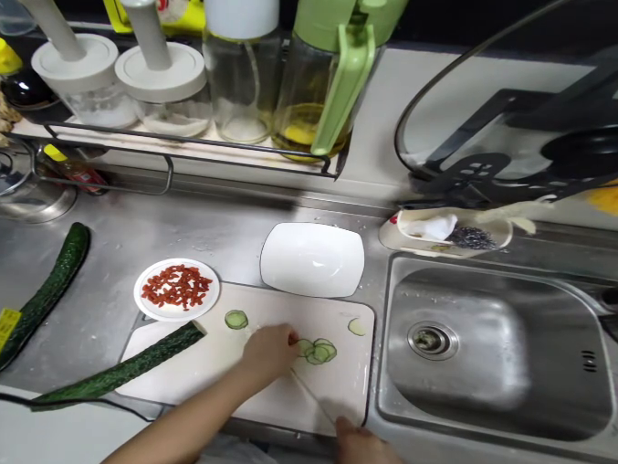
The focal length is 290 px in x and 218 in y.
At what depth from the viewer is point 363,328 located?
50.0 centimetres

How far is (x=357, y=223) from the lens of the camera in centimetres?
61.5

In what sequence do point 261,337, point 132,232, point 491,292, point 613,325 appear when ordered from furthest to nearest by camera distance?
point 491,292 → point 132,232 → point 613,325 → point 261,337

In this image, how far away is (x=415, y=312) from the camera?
75.3cm

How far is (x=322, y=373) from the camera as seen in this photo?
44.8cm

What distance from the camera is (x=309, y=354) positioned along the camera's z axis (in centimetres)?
45.9

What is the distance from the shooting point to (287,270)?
1.715 feet

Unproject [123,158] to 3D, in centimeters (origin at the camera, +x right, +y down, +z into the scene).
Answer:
(-38.3, -20.6, 55.4)

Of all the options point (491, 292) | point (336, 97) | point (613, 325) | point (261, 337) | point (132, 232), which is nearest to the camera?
point (336, 97)

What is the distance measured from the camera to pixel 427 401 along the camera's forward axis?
0.639 meters

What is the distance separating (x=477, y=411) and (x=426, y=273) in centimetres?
38.2

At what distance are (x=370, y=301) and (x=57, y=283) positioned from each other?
554 millimetres

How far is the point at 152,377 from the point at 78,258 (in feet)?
1.015

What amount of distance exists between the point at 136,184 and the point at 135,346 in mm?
440

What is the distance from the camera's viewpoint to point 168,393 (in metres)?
0.381

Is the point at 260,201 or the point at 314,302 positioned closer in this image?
the point at 314,302

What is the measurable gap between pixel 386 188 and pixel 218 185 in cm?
30.7

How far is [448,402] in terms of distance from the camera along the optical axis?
25.48 inches

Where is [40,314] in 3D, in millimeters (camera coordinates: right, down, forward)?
(-458, 184, 395)

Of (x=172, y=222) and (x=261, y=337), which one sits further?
(x=172, y=222)

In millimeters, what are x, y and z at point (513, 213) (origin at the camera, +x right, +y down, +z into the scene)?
(275, -30, 487)

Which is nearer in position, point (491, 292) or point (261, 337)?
point (261, 337)

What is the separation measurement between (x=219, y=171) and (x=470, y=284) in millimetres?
681
